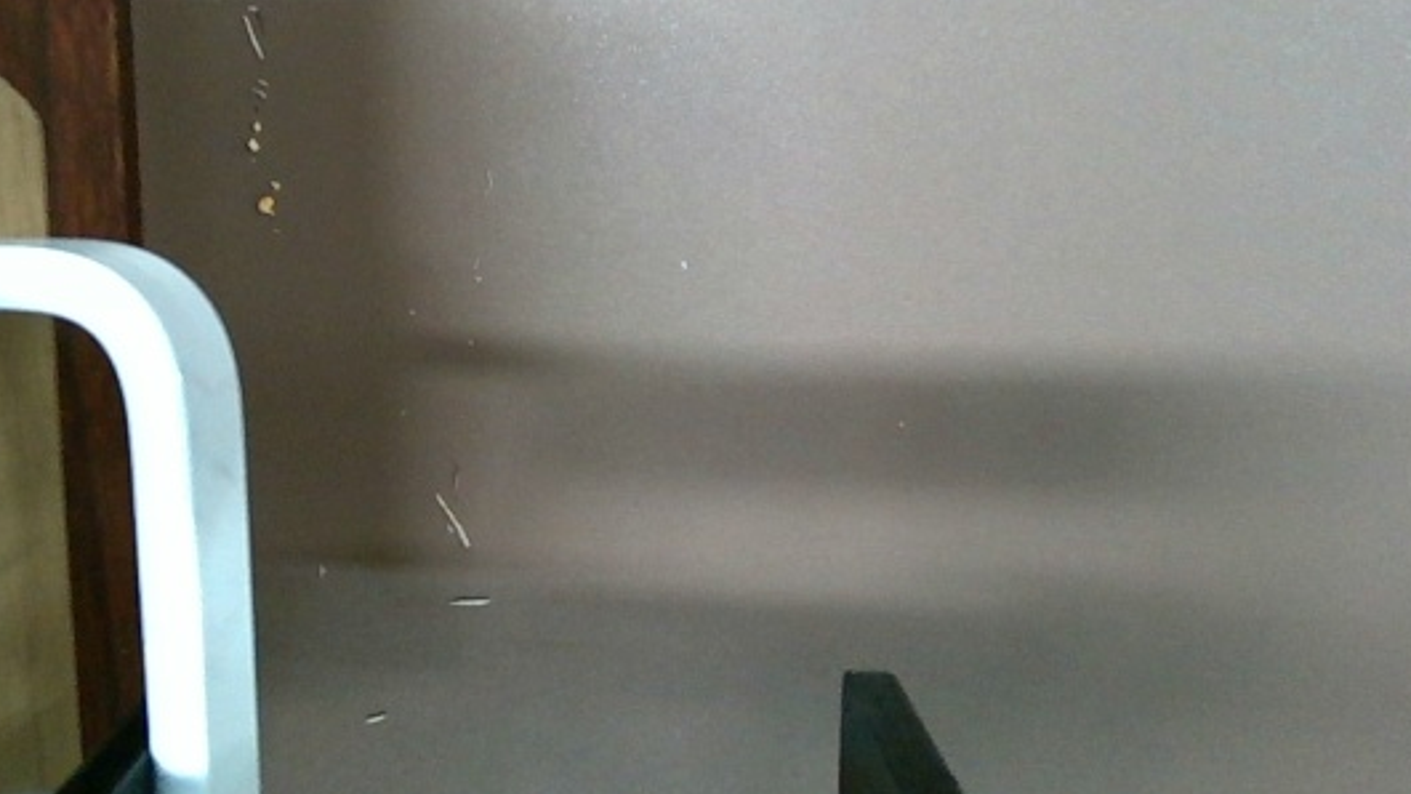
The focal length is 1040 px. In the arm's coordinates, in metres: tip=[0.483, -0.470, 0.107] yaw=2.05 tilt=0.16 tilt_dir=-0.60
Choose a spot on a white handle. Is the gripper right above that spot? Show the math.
White handle: pixel (126, 297)
Where the gripper would land: (628, 461)
Gap right in the picture ≈ -0.042 m
Gap up in the picture ≈ 0.069 m
Picture right, in the arm's axes = (cos(yaw), sin(yaw)) = (cos(2.05), sin(2.05)) = (-0.461, 0.887)
Picture up, in the arm's axes = (-sin(yaw), cos(yaw)) = (-0.887, -0.461)
Move = gap right × picture right + gap up × picture up = -0.042 × (-0.461, 0.887) + 0.069 × (-0.887, -0.461) = (-0.042, -0.069) m
New position = tip + move = (0.483, -0.470) + (-0.042, -0.069) = (0.441, -0.539) m
Length of the move = √((-0.042)² + (-0.069)²) = 0.081 m
Lined up (within 0.02 m)? 0.081 ≥ 0.02, so no
